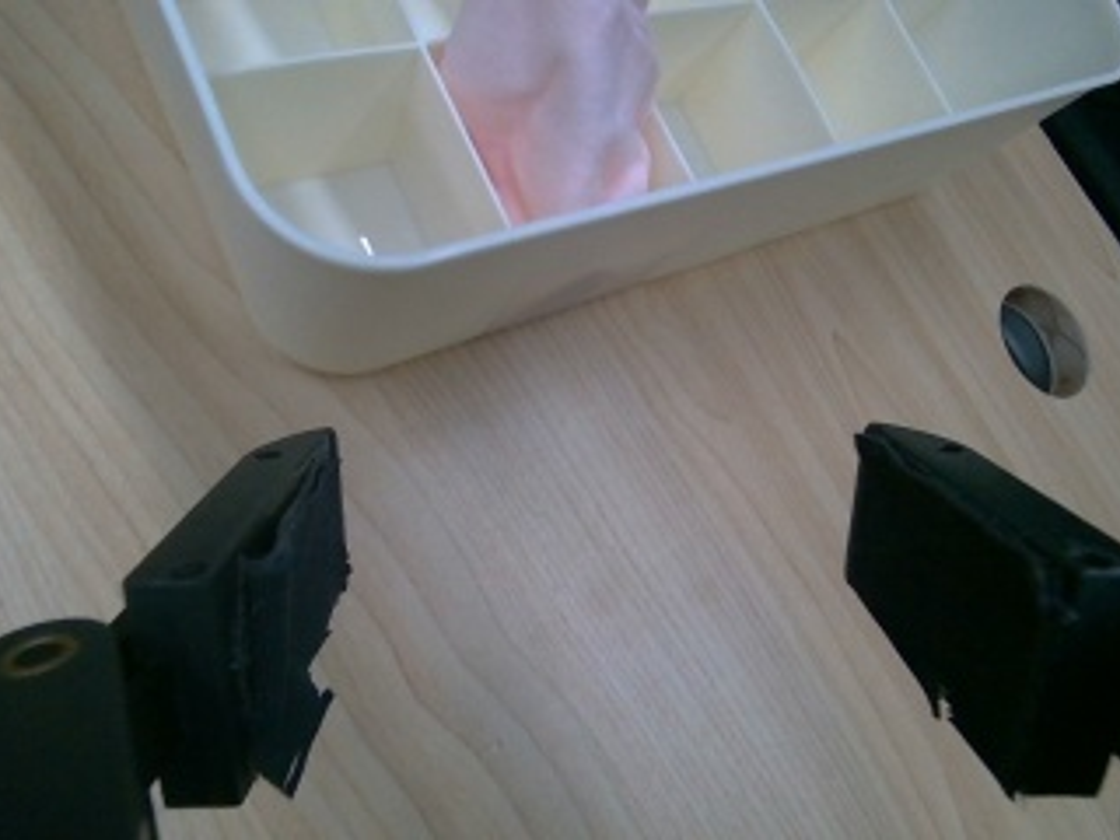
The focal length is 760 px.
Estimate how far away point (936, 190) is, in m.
0.315
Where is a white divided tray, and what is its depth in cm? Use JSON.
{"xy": [848, 110], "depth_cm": 28.0}
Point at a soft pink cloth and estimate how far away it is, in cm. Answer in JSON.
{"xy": [547, 61], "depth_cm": 17.8}
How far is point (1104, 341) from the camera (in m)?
0.325
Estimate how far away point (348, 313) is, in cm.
15.8
